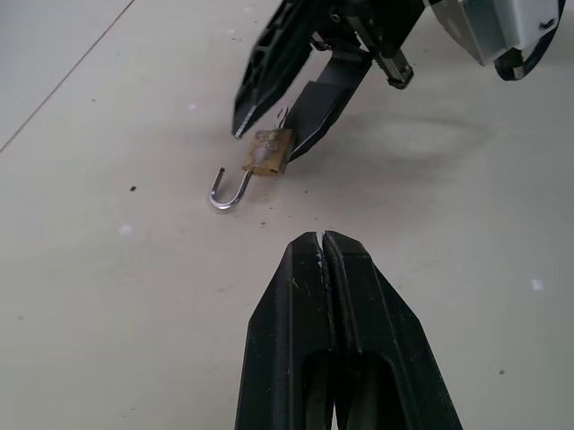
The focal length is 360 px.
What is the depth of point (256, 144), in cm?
17.3
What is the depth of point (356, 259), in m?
0.076
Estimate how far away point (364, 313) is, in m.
0.064
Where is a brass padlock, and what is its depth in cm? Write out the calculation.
Location: (270, 151)
Endpoints: (261, 176), (276, 129)
Size in pixels = √((276 - 261)² + (176 - 129)²) = 49 px
Physical size ≈ 2.5 cm
Depth = focal length · physical size / size in pixels = 360 · 2.5 / 49 = 18.4 cm
